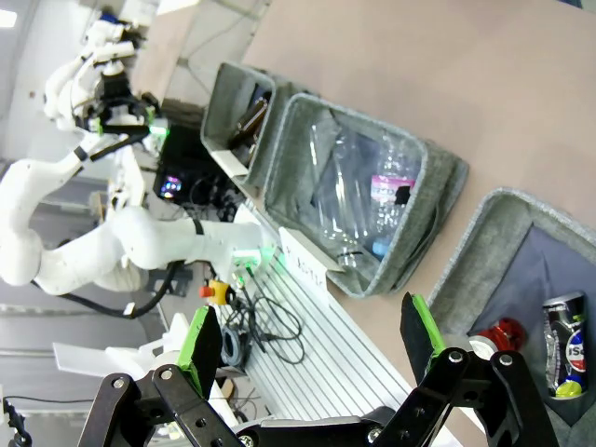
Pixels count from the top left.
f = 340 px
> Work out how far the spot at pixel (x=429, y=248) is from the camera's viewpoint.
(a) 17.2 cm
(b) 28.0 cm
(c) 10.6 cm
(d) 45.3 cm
(d)
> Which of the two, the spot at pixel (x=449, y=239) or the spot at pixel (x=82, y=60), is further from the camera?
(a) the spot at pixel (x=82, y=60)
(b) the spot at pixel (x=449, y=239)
(a)
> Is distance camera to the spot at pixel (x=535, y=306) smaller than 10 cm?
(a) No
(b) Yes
(a)
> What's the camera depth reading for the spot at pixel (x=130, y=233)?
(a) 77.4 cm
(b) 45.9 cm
(a)
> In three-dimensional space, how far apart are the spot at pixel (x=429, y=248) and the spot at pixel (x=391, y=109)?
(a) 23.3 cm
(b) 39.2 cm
(a)
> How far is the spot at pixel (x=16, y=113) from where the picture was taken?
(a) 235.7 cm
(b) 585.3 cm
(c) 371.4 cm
(c)
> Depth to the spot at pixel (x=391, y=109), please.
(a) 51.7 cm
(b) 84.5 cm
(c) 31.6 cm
(a)
